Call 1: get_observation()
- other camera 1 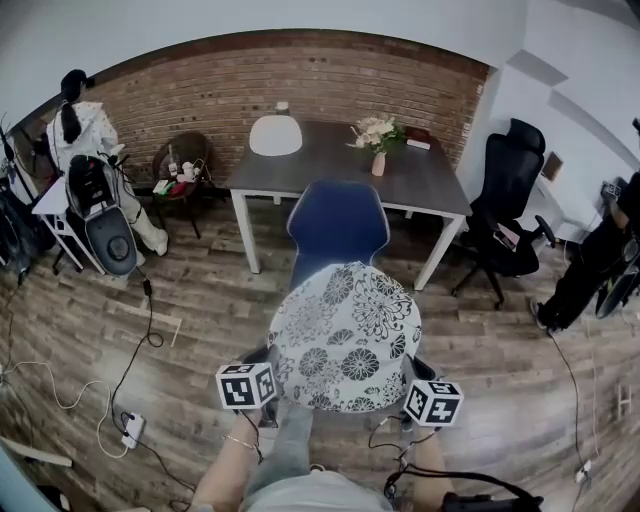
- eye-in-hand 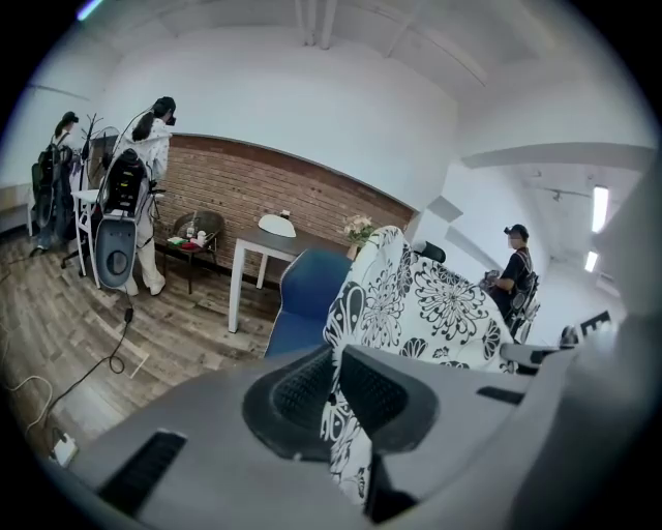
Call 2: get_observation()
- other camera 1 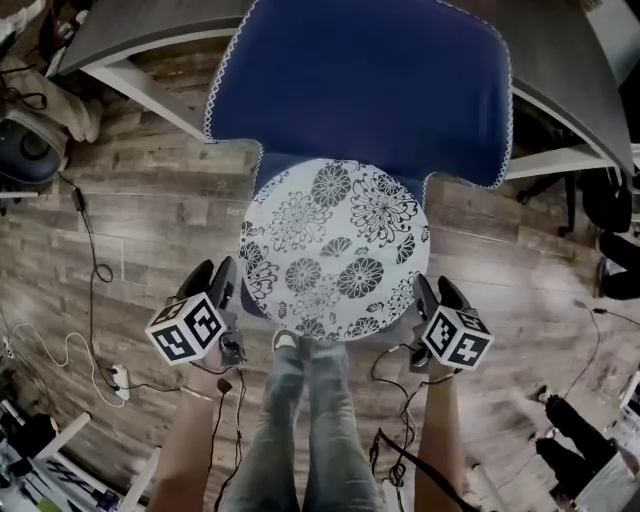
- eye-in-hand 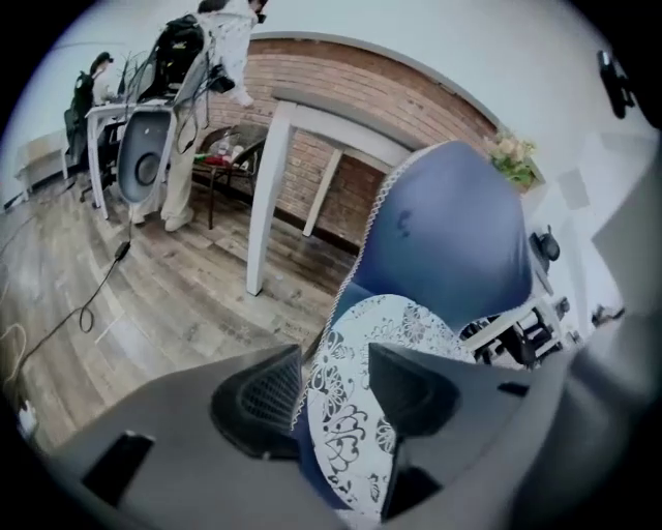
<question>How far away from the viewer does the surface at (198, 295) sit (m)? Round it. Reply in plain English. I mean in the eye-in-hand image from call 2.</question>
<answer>0.7 m or so.</answer>
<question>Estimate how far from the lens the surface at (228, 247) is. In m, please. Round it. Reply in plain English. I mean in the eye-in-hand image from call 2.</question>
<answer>Close to 1.1 m.</answer>
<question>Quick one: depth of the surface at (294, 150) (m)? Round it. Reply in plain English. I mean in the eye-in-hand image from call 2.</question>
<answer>Around 1.0 m.</answer>
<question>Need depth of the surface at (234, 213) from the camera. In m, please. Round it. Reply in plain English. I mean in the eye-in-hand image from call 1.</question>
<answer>Estimated at 1.5 m.</answer>
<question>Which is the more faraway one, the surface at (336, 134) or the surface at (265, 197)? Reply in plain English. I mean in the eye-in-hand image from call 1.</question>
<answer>The surface at (265, 197), it's more distant.</answer>
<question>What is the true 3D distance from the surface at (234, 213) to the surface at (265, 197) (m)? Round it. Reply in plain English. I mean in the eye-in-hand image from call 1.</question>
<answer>Looks like 0.4 m.</answer>
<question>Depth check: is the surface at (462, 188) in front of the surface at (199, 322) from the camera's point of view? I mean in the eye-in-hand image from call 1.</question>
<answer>Nope</answer>
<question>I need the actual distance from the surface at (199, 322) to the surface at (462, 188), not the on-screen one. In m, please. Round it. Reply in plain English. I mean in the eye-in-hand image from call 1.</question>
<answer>They're about 2.9 m apart.</answer>
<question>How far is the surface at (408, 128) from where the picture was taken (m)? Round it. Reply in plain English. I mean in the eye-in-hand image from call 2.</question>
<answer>Roughly 0.8 m.</answer>
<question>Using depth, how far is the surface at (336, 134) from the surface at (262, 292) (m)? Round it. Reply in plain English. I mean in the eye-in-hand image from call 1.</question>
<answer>Around 1.8 m.</answer>
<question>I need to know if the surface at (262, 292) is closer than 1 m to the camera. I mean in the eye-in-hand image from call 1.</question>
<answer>Nope</answer>
